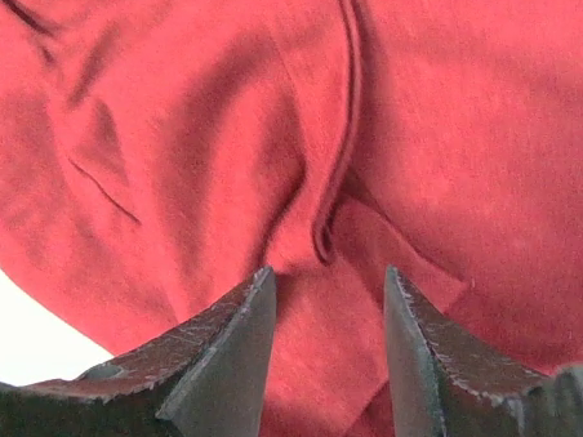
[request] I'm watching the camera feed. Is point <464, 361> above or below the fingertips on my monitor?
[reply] below
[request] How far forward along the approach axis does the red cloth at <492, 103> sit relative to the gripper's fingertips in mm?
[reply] 39 mm
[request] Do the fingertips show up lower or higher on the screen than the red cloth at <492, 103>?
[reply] lower
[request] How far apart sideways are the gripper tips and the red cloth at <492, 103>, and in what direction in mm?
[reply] right 48 mm
